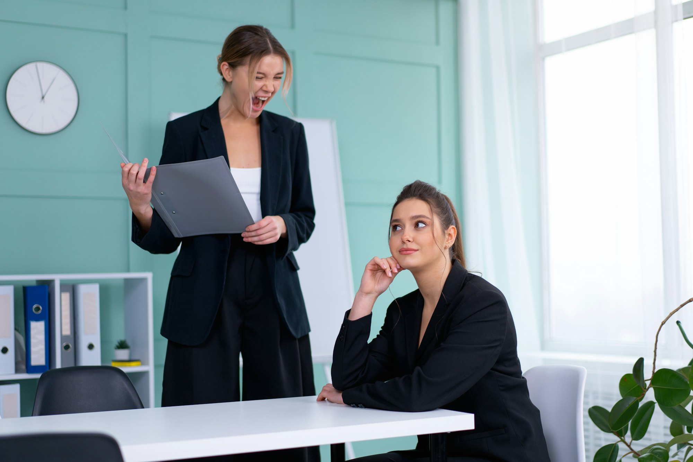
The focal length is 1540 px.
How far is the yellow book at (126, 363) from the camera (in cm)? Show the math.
Opposite edges: (111, 363), (141, 363)
Real size ≈ 10.6 cm
Apparent size = 141 - 111 = 30 px
Depth = focal length × real size / apparent size = 1540 × 10.6 / 30 = 544.1 cm
